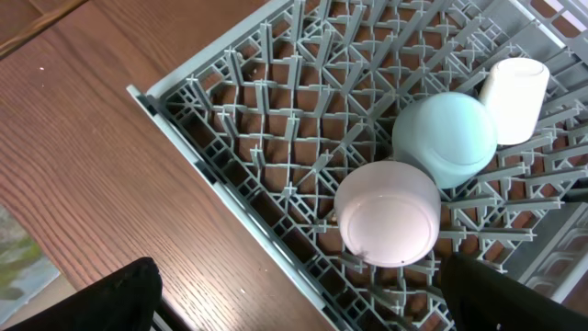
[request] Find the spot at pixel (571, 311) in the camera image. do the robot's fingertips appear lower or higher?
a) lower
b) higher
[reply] b
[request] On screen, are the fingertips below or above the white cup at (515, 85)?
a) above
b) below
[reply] b
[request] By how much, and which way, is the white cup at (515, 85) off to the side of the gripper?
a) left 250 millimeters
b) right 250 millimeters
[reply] b
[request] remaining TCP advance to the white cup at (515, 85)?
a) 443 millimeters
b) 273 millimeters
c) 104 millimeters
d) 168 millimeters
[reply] b
